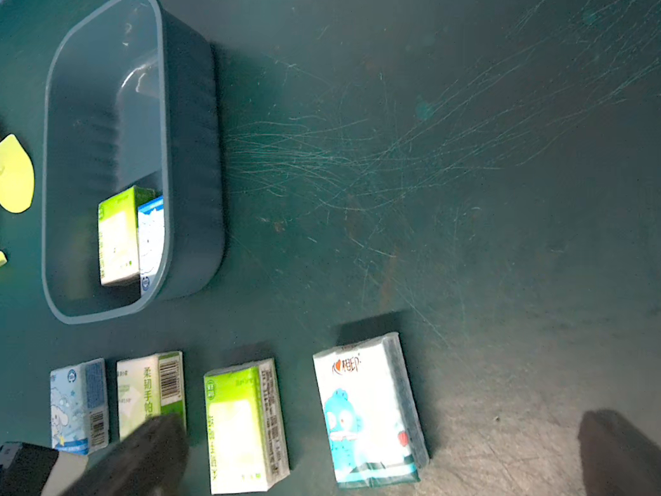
the blue cartoon tissue pack at (379,451) lateral displacement relative to the gripper	right: 0.3 cm
the blue cartoon tissue pack at (379,451) forward separation from the jaw tips along the gripper's pointing direction	10.0 cm
Up or down in image to aim the fingers at the blue cartoon tissue pack at (379,451)	down
